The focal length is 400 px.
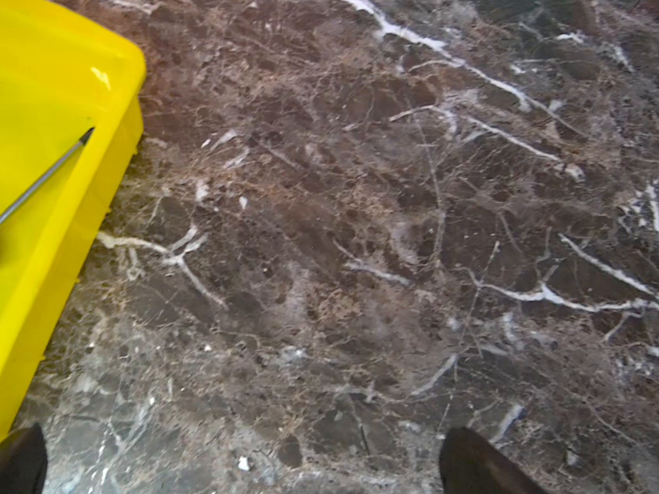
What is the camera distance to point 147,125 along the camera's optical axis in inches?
10.08

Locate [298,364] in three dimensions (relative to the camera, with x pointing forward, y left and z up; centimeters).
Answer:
(26.4, 2.2, -7.1)

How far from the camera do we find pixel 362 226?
0.296 m

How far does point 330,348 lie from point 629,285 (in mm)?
239

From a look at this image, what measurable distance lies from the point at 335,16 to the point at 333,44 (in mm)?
26

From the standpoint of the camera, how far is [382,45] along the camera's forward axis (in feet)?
1.090

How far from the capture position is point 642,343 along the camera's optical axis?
0.353 metres

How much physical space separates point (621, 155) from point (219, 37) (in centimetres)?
34.0

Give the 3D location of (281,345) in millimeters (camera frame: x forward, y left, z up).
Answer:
(262, 33, -60)

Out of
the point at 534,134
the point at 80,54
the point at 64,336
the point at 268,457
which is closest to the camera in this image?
the point at 80,54

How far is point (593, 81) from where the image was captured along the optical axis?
0.394 meters

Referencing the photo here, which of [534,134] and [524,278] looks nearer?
[524,278]

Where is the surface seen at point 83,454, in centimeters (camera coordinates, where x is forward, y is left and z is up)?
(21.1, 14.2, -11.4)

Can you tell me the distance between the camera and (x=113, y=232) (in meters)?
0.236

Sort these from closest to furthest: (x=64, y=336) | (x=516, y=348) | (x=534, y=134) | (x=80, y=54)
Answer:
(x=80, y=54) < (x=64, y=336) < (x=516, y=348) < (x=534, y=134)

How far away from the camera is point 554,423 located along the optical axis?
1.038 feet

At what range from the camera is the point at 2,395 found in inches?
6.20

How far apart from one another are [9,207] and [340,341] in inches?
8.92

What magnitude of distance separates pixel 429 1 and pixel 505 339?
10.33 inches

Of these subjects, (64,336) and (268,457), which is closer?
(64,336)

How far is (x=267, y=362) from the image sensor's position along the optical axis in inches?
10.13

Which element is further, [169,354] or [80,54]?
[169,354]

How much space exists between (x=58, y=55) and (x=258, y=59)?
0.483ft
